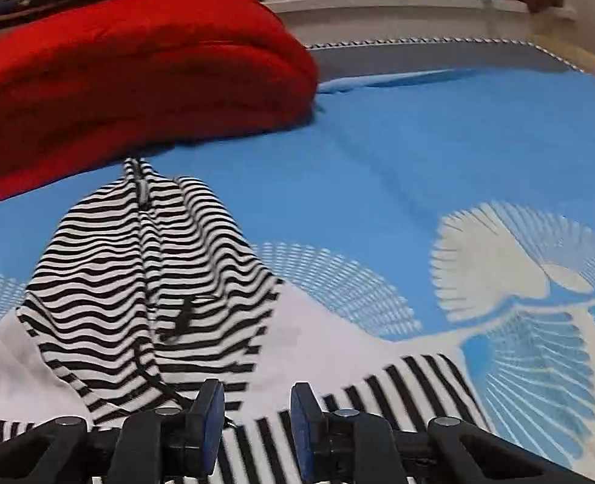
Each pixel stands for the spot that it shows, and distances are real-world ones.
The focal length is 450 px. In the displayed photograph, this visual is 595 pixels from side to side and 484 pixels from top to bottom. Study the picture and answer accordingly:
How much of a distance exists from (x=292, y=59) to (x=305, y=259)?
35.3cm

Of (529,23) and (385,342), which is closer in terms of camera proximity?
(385,342)

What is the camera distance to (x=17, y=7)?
56.1cm

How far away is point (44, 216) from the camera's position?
1.826ft

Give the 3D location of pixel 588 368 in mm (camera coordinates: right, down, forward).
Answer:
(238, 94, 303)

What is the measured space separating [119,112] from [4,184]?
0.23m

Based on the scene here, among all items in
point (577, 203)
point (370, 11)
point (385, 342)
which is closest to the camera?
point (385, 342)

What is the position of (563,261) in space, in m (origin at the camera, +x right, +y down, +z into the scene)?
(0.271, 0.014, 0.406)

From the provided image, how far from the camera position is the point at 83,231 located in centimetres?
47.7

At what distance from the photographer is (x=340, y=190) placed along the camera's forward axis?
0.54 metres

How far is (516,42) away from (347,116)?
2.684 feet

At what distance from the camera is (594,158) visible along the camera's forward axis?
1.896 ft

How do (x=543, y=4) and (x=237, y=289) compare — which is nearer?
(x=237, y=289)

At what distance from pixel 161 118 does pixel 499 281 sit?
51.4 centimetres

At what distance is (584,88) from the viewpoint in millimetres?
835

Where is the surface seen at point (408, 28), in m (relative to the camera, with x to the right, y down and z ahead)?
(0.309, -0.582, 1.118)

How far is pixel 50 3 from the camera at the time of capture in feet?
1.90

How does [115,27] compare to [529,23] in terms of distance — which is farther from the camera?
[529,23]

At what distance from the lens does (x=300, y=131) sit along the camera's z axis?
2.262 feet

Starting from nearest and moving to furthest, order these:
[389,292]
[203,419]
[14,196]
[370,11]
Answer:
[203,419] < [389,292] < [14,196] < [370,11]

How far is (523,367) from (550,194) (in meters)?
0.28

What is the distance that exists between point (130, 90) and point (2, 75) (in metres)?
0.19

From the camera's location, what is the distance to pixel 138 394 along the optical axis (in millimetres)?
307
